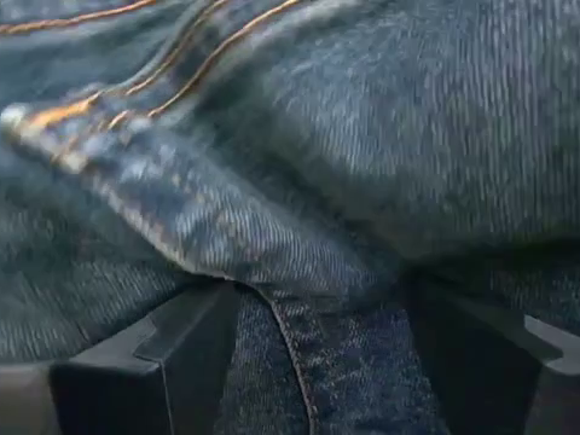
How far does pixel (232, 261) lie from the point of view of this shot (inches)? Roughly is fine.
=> 3in
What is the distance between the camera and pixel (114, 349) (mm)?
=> 61mm
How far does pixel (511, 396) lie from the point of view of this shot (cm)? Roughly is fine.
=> 6cm
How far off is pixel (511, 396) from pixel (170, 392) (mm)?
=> 56mm
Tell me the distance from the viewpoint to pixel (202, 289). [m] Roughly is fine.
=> 0.09m
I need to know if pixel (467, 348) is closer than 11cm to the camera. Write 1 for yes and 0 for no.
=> 1
